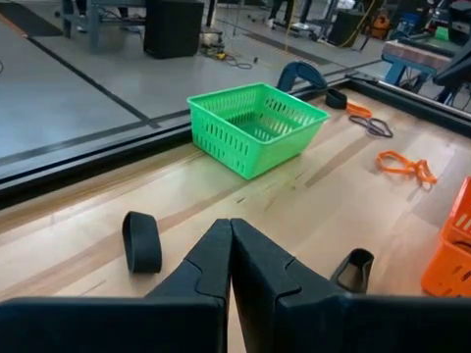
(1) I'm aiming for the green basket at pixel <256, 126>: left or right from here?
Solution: right
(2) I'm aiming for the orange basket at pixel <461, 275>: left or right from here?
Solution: right
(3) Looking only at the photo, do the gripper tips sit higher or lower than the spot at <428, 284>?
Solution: higher
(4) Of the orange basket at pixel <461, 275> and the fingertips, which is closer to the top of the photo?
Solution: the fingertips
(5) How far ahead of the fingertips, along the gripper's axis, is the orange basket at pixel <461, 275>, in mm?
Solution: 96
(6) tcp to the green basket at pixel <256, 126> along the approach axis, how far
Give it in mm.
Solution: 353
